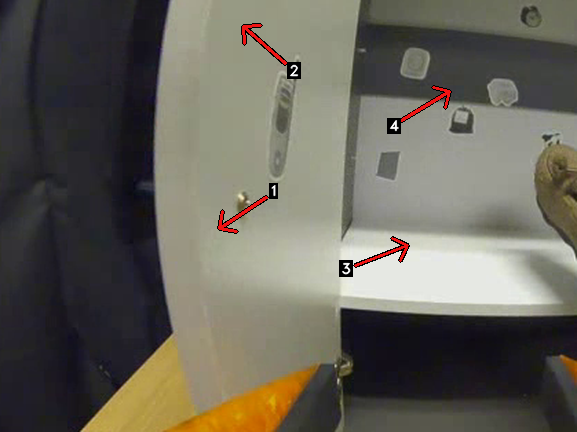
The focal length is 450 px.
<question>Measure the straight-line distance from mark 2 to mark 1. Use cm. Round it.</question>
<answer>7 cm.</answer>
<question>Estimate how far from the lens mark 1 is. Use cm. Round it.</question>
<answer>14 cm.</answer>
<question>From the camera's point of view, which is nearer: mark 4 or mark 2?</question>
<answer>Mark 2.</answer>
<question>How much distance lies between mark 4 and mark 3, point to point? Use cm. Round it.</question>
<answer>25 cm.</answer>
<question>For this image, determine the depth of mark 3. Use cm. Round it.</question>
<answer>52 cm.</answer>
